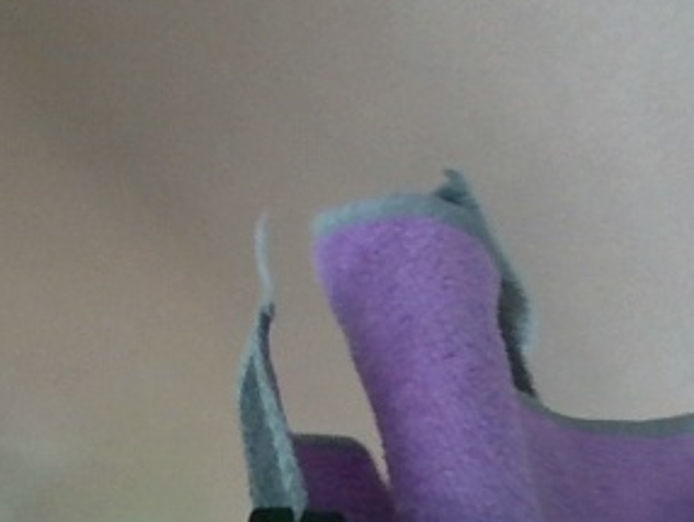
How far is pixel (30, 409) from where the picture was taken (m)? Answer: 0.667
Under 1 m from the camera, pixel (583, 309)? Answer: Yes.
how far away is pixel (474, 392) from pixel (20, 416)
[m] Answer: 0.574
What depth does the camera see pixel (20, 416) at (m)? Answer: 0.673
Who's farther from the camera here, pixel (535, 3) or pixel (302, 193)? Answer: pixel (302, 193)
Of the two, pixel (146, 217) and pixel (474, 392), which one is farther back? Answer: pixel (146, 217)
